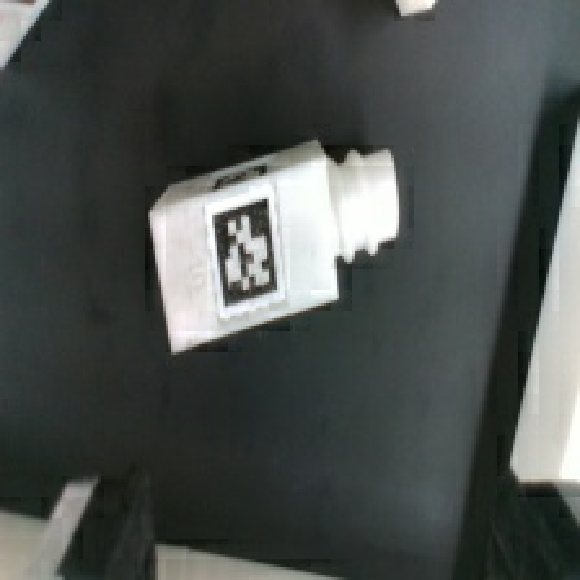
[request] What distance separates the surface at [226, 552] from the camera?
[reply] Around 202 millimetres
[request] From the camera's point of view, is the surface at [428, 550] or the surface at [446, 97] farther away?
[reply] The surface at [428, 550]
[request] Where along the depth axis is the surface at [368, 317], counting from the camera?
[reply] Around 186 millimetres
